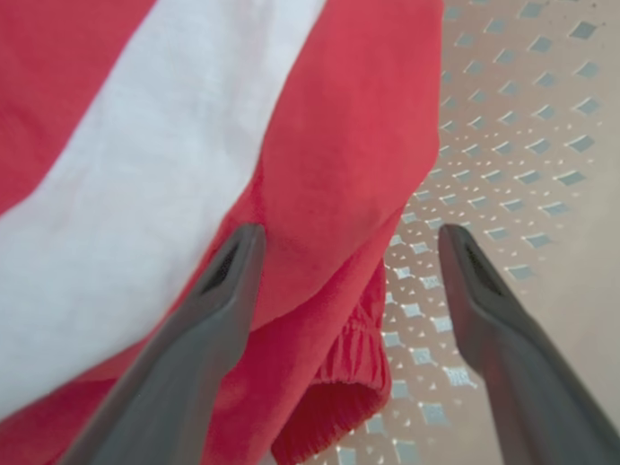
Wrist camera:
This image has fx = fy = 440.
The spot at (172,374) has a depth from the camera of 7.5 centimetres.
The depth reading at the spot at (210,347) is 8.1 centimetres.
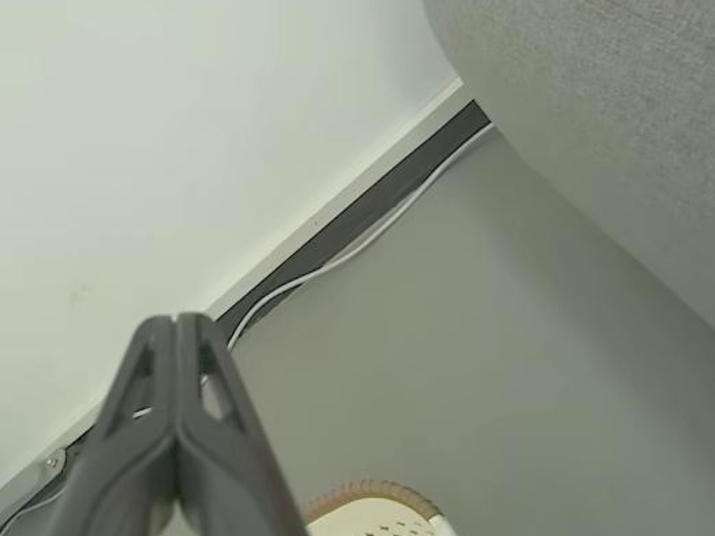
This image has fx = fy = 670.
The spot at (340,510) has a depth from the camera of 42.8 centimetres.
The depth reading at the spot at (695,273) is 31.7 centimetres.
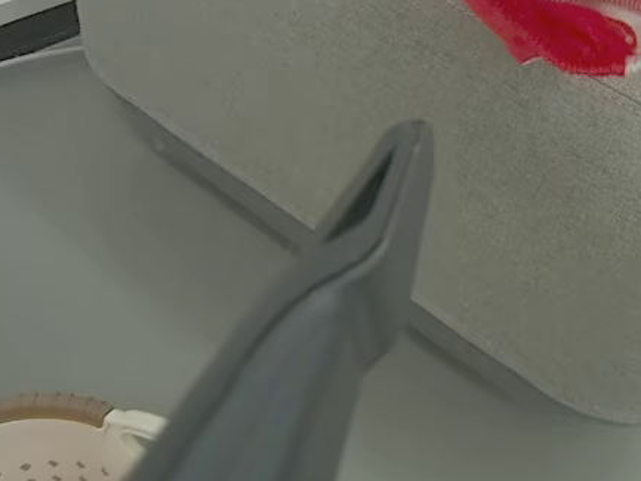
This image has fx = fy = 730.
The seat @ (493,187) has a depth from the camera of 37.2 centimetres.
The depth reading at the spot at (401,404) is 53.1 centimetres.
